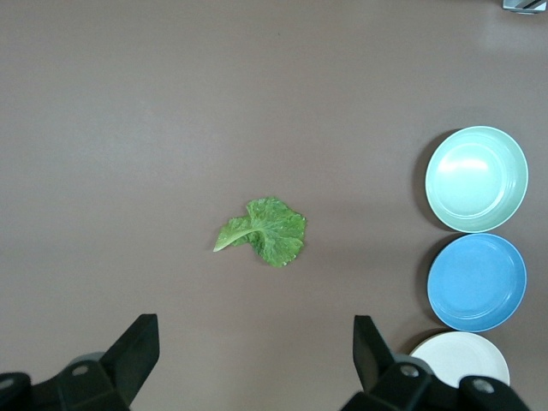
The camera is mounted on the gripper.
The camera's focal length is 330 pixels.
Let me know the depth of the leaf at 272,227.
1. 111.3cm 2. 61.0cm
2.
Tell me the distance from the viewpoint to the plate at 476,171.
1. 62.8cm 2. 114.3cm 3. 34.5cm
1.
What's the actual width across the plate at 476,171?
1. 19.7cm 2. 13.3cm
1.
